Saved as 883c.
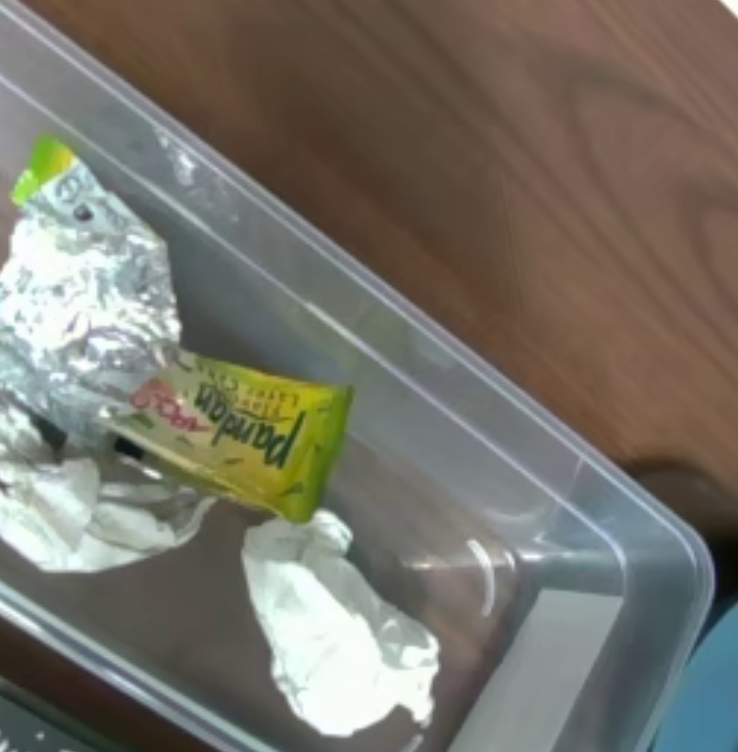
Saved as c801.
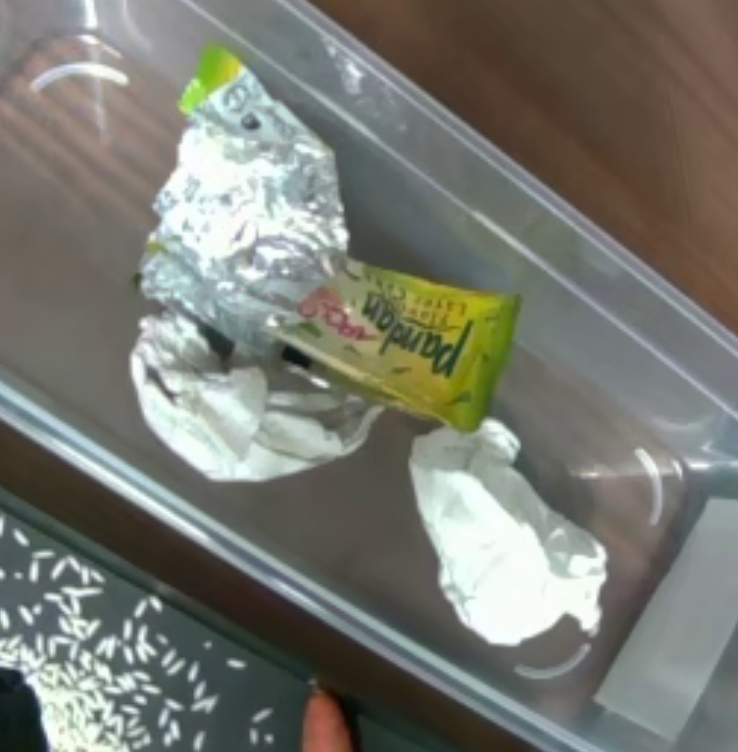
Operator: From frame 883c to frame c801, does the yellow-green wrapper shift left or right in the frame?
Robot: right
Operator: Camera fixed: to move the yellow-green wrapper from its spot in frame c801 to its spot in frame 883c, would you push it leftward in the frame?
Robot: yes
